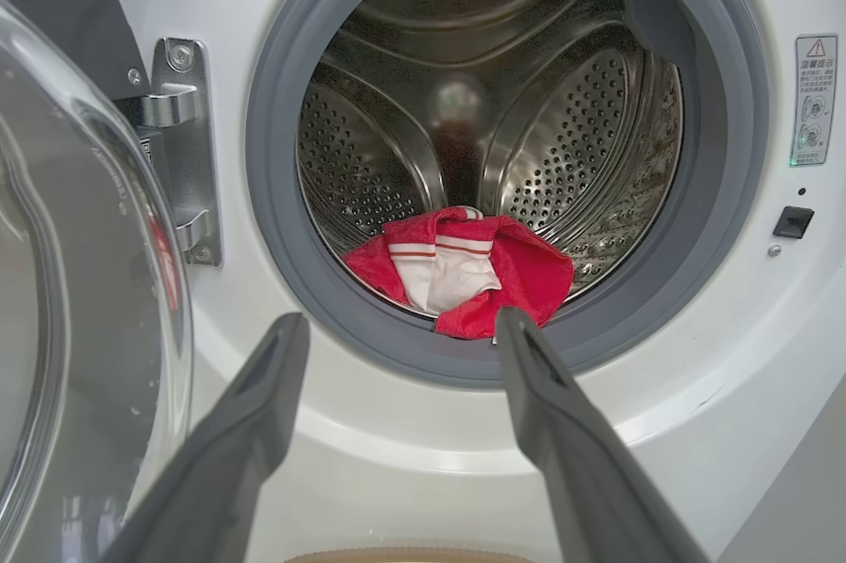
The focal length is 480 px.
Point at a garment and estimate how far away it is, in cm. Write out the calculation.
Position in the image: (459, 263)
Opposite edges: (431, 312), (497, 216)
Apparent size = √((497 − 431)² + (312 − 216)²) = 116 px
Real size ≈ 10.4 cm
Depth = focal length × real size ÷ apparent size = 480 × 10.4 ÷ 116 = 43.0 cm
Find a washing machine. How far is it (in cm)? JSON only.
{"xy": [687, 75], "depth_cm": 29.9}
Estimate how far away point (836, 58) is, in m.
0.263
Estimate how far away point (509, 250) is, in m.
0.435
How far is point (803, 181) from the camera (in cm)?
29.5
